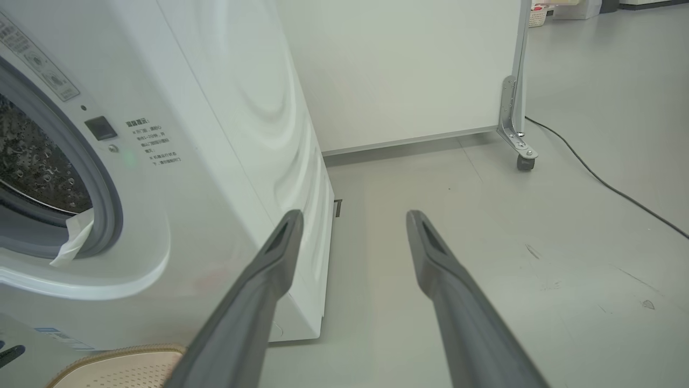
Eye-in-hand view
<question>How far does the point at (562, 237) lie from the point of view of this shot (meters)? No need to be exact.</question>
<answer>0.54m</answer>
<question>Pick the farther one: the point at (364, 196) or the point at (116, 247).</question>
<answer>the point at (364, 196)</answer>
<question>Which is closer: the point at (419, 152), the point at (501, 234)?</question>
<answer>the point at (501, 234)</answer>
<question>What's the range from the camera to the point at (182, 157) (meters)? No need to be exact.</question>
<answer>0.23m</answer>
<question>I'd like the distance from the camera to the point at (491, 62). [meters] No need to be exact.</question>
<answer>0.70m</answer>
